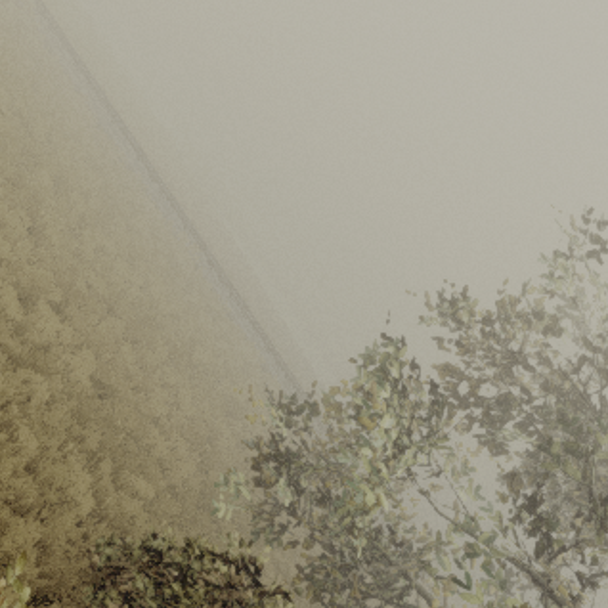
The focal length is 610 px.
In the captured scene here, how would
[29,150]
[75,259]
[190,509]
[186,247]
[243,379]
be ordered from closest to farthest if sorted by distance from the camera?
[190,509] < [75,259] < [29,150] < [243,379] < [186,247]

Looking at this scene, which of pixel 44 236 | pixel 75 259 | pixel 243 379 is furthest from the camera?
pixel 243 379

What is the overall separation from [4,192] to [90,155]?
10242 mm

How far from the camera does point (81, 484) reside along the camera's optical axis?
30.9ft

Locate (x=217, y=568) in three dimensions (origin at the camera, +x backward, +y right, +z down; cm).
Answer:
(-762, -107, 307)

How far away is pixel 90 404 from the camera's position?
10.8 meters

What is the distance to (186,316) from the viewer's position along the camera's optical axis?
863 inches

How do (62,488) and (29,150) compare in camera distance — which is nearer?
(62,488)

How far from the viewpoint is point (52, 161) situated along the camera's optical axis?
16.4m

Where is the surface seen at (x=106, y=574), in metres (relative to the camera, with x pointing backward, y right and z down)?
(-8.57, -2.70, 3.57)

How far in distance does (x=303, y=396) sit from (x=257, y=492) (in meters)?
16.1

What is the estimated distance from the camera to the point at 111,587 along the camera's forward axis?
27.3 feet

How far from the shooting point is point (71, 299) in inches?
503

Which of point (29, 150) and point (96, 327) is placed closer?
point (96, 327)

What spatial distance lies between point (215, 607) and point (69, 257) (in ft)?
31.5

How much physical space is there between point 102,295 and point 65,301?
96.2 inches

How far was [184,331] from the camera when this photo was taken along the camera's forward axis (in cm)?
2091

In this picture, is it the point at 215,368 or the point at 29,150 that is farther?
the point at 215,368

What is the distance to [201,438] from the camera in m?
16.5

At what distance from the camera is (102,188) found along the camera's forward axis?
21.0m
